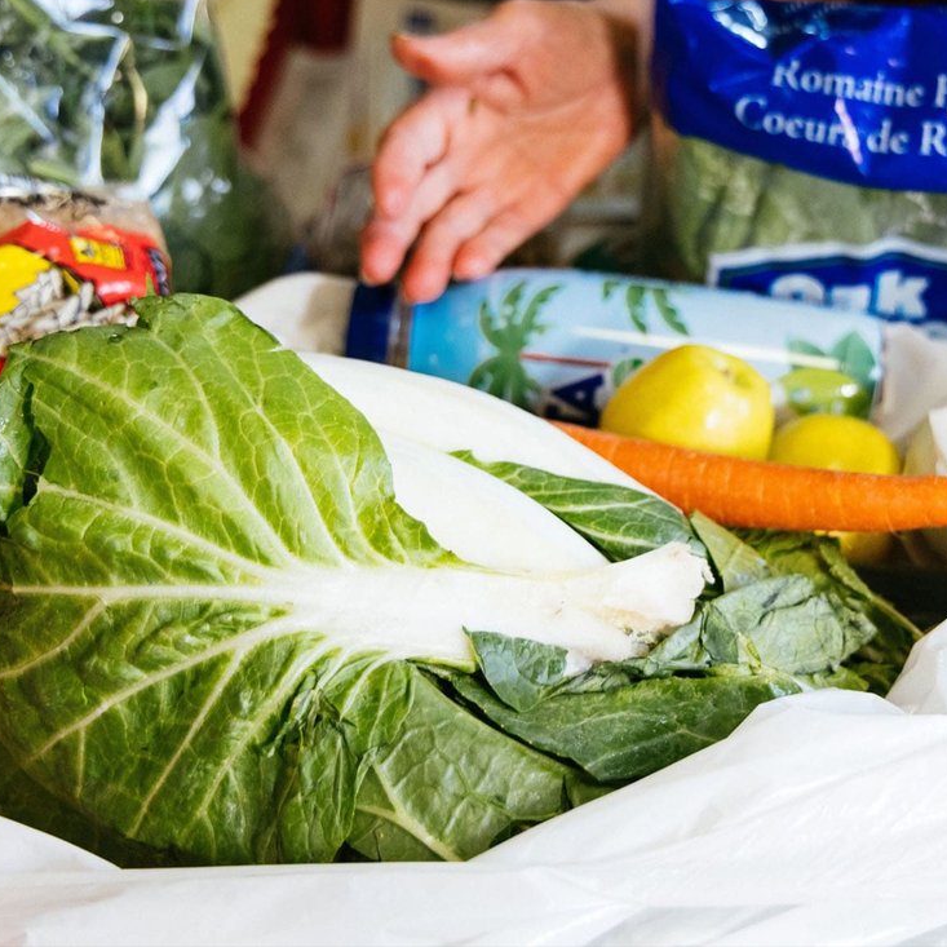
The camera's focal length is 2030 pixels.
Camera-to-yellow lemon near x=697, y=403 range?
(A) 109.1 cm
(B) 72.1 cm
B
